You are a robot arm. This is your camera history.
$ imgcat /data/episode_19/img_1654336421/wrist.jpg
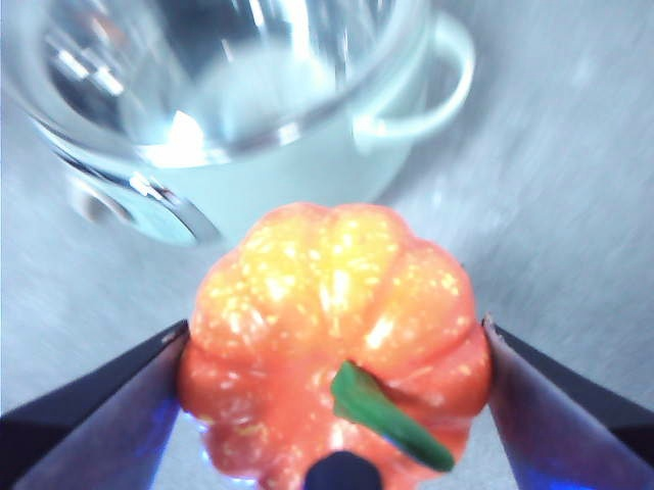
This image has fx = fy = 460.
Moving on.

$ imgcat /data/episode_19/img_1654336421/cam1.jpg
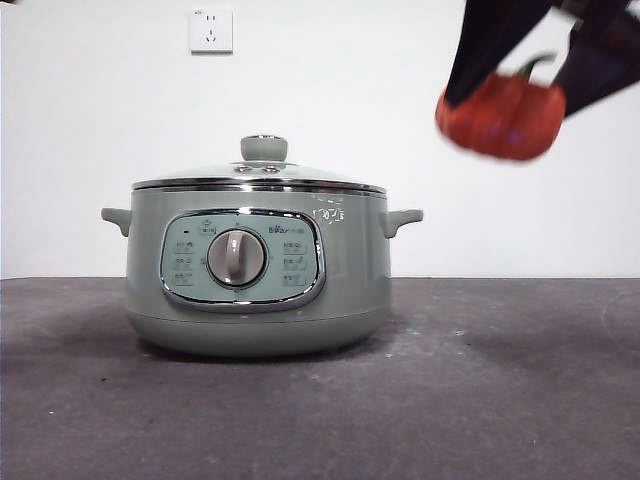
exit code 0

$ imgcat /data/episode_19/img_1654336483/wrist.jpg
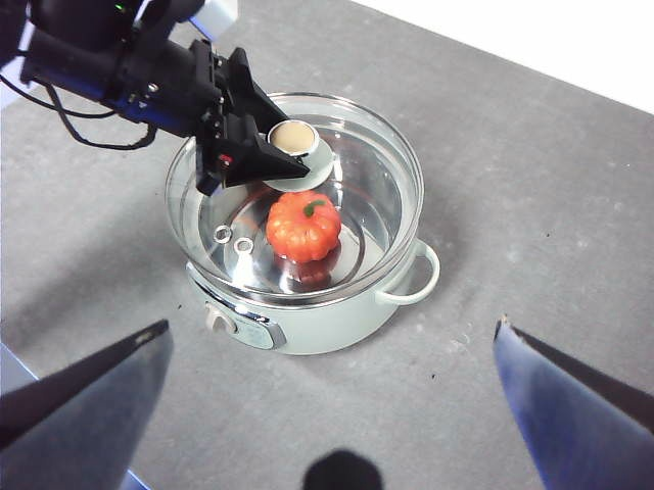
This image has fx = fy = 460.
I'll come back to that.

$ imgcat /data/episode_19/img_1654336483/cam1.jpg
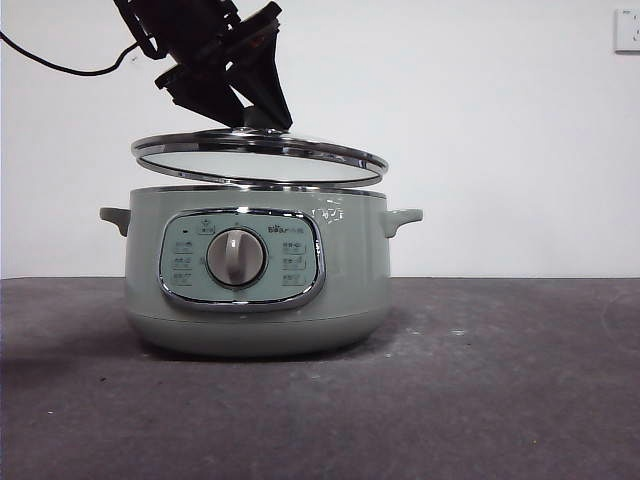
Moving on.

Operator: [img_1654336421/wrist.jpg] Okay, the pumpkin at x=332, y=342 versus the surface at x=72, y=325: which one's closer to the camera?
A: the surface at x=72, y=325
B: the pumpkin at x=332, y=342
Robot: B
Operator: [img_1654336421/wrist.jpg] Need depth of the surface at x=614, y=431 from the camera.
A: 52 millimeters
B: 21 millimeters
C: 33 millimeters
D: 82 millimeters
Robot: D
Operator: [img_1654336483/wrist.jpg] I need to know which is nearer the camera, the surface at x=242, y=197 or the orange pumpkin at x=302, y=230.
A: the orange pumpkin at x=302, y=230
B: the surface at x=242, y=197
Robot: A
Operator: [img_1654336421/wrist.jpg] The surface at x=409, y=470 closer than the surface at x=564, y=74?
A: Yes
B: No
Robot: A
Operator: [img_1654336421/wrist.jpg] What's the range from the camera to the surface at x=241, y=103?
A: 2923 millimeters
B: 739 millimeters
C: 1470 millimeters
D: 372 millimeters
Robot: D
